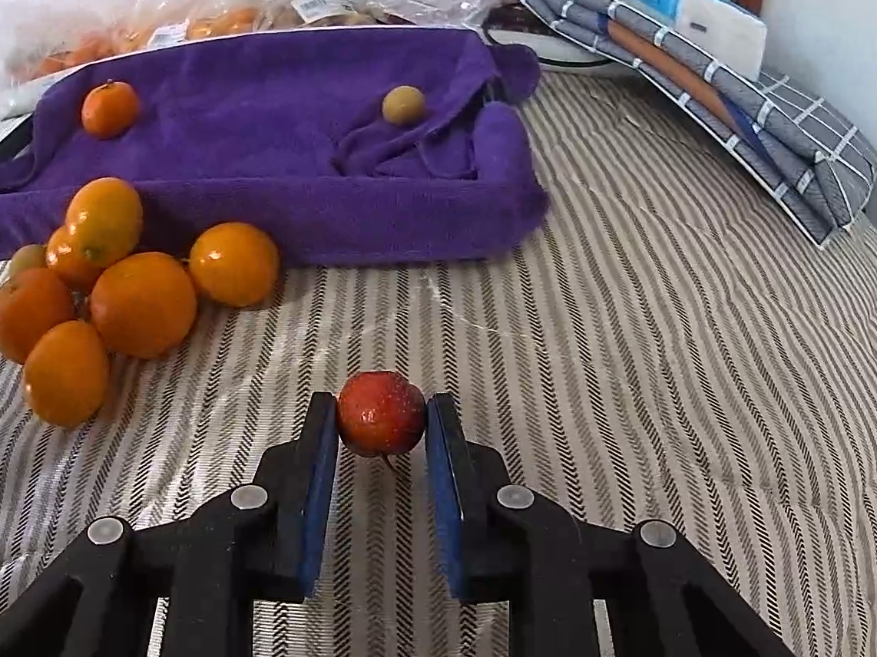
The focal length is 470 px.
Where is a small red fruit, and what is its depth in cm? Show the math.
Position in the image: (378, 403)
Opposite edges: (337, 416), (424, 411)
Size in pixels = sqrt((424 - 337)^2 + (416 - 411)^2) = 87 px
Actual size ≈ 2.0 cm
Depth = focal length * actual size / size in pixels = 470 * 2.0 / 87 = 10.8 cm
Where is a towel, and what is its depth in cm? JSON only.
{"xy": [272, 133], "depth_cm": 24.7}
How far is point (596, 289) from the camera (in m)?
0.17
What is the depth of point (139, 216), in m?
0.16
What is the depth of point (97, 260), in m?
0.15
